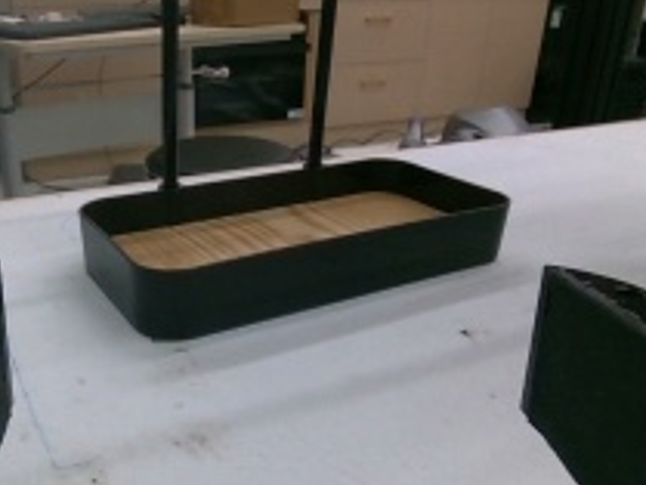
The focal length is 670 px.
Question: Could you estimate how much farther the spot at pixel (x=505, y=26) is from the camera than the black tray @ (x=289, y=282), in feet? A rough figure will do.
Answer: 10

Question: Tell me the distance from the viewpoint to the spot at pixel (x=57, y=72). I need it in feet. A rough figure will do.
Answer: 6

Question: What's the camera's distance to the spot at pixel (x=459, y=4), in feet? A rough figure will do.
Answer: 11

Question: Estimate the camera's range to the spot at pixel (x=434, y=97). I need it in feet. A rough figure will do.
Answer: 11

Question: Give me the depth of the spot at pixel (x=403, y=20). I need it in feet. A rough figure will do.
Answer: 10

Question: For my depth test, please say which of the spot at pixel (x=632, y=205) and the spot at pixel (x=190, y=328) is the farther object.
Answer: spot at pixel (x=632, y=205)

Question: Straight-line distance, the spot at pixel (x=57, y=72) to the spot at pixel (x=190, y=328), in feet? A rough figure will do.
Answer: 6

